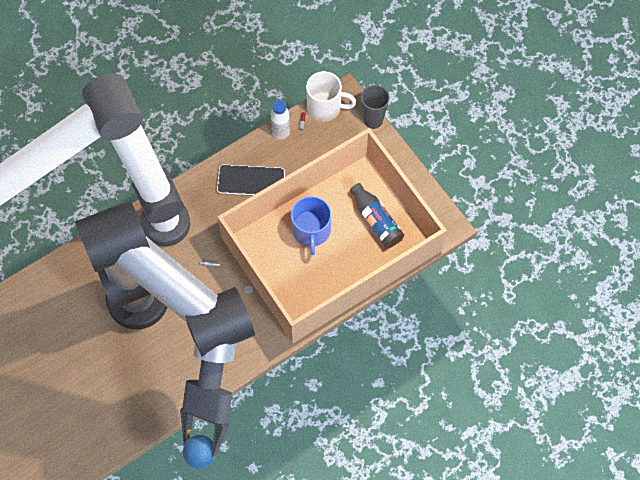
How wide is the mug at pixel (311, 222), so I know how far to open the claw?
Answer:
0.1 meters
